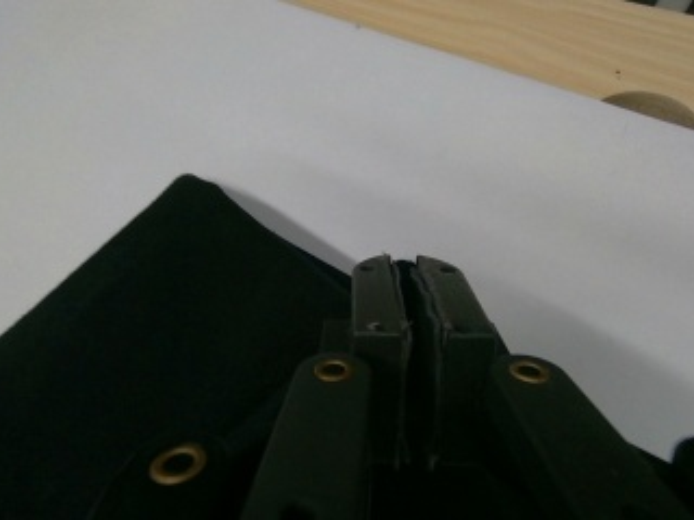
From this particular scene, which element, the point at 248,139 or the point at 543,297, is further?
the point at 248,139

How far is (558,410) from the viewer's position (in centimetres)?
6.2

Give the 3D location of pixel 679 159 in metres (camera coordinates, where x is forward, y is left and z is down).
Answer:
(0.177, -0.128, -0.039)

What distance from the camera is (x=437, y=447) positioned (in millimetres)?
81

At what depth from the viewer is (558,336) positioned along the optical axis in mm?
156

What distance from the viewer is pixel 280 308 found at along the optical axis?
175 millimetres

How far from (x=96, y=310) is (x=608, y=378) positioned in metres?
0.19

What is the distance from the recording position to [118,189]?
229 mm

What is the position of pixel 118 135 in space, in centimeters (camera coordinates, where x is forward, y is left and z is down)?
(24.8, 12.0, -6.5)

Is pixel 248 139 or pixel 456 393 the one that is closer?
pixel 456 393

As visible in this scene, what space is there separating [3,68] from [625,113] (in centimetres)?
35.9

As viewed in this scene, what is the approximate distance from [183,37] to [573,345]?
26.5 cm

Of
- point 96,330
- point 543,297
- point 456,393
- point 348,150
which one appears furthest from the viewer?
point 348,150

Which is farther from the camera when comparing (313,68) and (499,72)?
(313,68)

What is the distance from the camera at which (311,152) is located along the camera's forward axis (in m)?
0.22

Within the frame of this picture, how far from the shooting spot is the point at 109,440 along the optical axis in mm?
162

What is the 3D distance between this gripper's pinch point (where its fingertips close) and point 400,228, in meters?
0.08

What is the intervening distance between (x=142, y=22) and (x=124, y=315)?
20.6 cm

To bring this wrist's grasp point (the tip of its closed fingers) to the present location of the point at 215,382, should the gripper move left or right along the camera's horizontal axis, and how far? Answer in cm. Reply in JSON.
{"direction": "left", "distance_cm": 5.7}

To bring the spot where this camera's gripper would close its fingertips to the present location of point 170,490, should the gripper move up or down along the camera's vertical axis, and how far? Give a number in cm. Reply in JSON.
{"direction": "down", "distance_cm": 1.9}

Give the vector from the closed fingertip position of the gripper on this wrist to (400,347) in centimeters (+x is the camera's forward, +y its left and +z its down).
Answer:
(-3.3, 0.2, 0.8)

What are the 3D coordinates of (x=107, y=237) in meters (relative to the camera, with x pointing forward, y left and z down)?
(0.214, 0.108, -0.010)

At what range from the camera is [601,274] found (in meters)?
0.16

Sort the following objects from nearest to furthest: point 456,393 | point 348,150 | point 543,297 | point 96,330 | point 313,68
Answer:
point 456,393, point 543,297, point 96,330, point 348,150, point 313,68

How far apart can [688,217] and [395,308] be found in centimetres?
14.0

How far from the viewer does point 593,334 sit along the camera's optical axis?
6.06 inches

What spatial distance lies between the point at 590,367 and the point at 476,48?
188 millimetres
